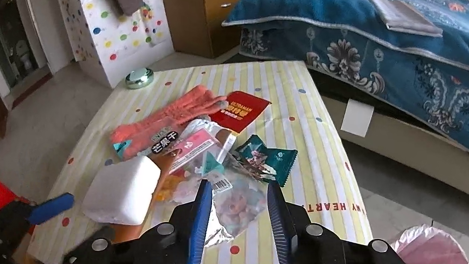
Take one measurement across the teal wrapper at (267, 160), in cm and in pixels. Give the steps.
Actual size ≈ 6.9 cm
Endpoints: (235, 149), (290, 169)
Size in pixels = √((290 − 235)² + (169 − 149)²) = 59 px
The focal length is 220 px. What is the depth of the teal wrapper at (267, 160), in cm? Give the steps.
Depth = focal length × actual size ÷ size in pixels = 220 × 6.9 ÷ 59 = 25.7 cm
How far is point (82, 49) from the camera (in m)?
1.318
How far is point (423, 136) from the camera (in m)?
0.459
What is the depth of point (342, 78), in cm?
51.7
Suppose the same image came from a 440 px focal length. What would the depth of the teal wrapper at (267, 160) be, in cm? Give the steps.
Depth = focal length × actual size ÷ size in pixels = 440 × 6.9 ÷ 59 = 51.5 cm
